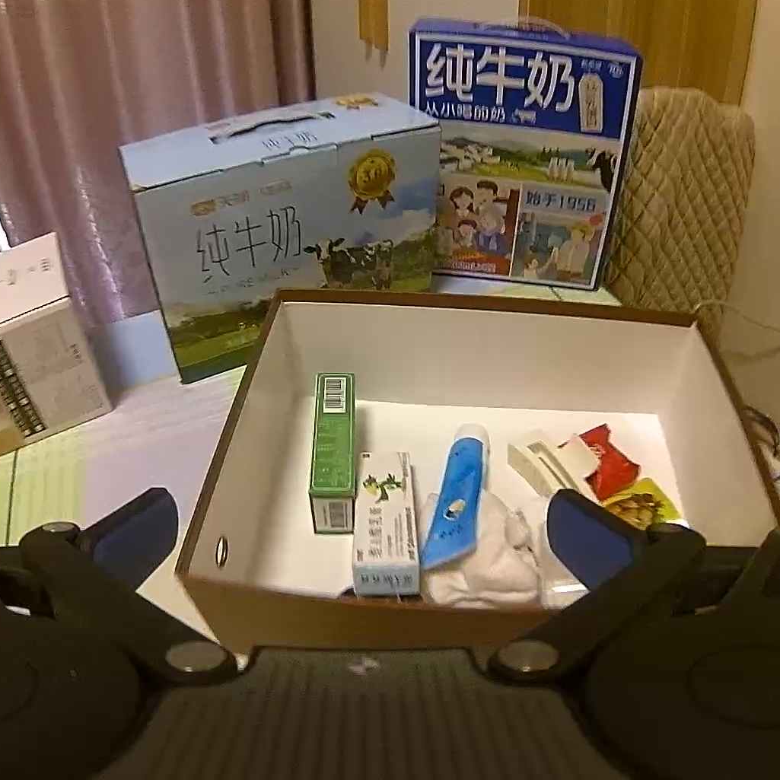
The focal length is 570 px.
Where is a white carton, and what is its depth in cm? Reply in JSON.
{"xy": [388, 532], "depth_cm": 34.7}
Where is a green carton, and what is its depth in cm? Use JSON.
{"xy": [333, 448], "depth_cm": 39.4}
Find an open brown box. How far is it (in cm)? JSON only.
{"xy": [257, 406], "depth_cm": 38.6}
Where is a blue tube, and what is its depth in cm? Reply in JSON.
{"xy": [459, 498], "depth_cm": 38.6}
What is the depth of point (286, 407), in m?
0.475
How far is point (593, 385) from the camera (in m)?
0.463
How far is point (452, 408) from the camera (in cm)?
49.6
